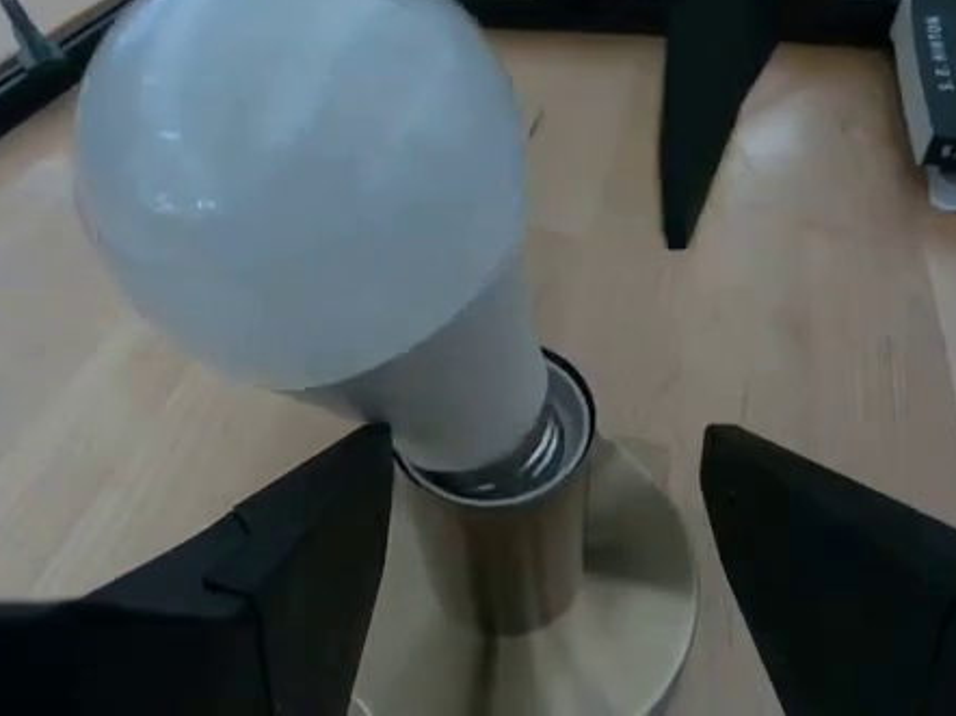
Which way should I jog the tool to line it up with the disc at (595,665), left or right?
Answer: right
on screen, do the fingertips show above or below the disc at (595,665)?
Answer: above
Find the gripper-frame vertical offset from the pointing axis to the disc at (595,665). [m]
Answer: down 0.08 metres
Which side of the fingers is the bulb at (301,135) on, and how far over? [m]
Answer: left 0.03 metres
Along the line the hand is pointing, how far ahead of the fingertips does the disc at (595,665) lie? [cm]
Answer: approximately 4 centimetres
